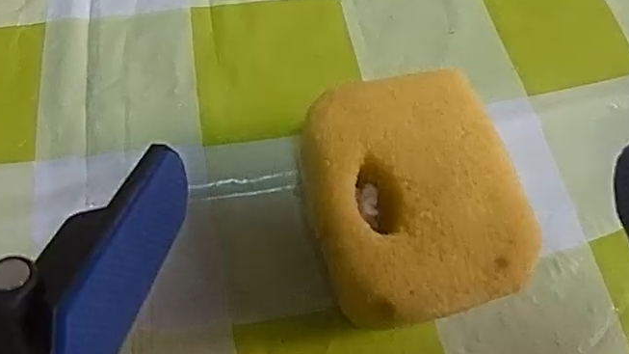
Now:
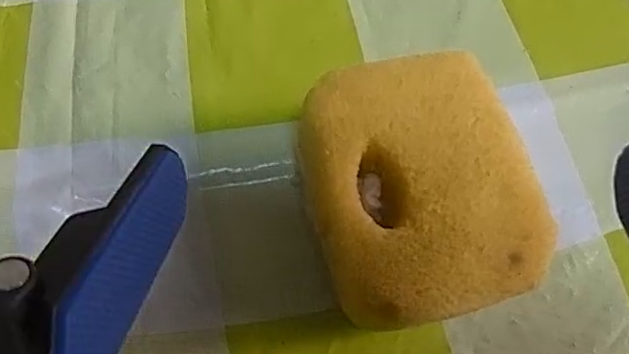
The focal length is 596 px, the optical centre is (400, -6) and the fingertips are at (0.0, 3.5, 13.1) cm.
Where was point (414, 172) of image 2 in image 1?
[407, 181]
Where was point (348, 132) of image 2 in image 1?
[346, 143]
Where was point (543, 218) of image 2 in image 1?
[528, 224]
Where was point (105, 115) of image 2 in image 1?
[117, 129]
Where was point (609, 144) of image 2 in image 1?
[596, 153]
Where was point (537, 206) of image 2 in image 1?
[522, 213]
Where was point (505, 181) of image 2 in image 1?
[492, 190]
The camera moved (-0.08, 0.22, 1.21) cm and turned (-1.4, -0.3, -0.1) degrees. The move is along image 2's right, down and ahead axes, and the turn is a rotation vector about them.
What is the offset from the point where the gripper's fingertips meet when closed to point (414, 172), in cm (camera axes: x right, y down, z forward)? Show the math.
Match in image 1: (407, 181)
Lens distortion: small
With the camera's turn undone = (407, 181) rotated by (1.4, 0.3, 0.1) degrees = (410, 165)
Shift in y = 165 − 172 = -7 px, too small to triangulate
Depth by eye ≈ 13.7 cm
Right of the camera = (x − centre x) × depth / focal length = (414 − 400) × 13.7 / 596 = 0.3 cm
Down from the camera = (y − centre y) × depth / focal length = (172 − (-6)) × 13.7 / 596 = 4.1 cm
From the fingertips = (right, down, depth) − fingertips = (0.3, 4.1, 13.7) − (0.0, 3.5, 13.1) = (0.3, 0.6, 0.6) cm
Between the fingers? yes
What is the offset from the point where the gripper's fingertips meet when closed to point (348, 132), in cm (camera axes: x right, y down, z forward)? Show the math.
Match in image 1: (346, 143)
Lens distortion: small
With the camera's turn undone = (346, 143) rotated by (1.4, 0.3, 0.1) degrees = (349, 127)
Shift in y = 127 − 132 = -5 px, too small to triangulate
Depth by eye ≈ 14.0 cm
Right of the camera = (x − centre x) × depth / focal length = (348 − 400) × 14.0 / 596 = -1.2 cm
Down from the camera = (y − centre y) × depth / focal length = (132 − (-6)) × 14.0 / 596 = 3.2 cm
From the fingertips = (right, down, depth) − fingertips = (-1.2, 3.2, 14.0) − (0.0, 3.5, 13.1) = (-1.2, -0.3, 0.9) cm
Between the fingers? maybe
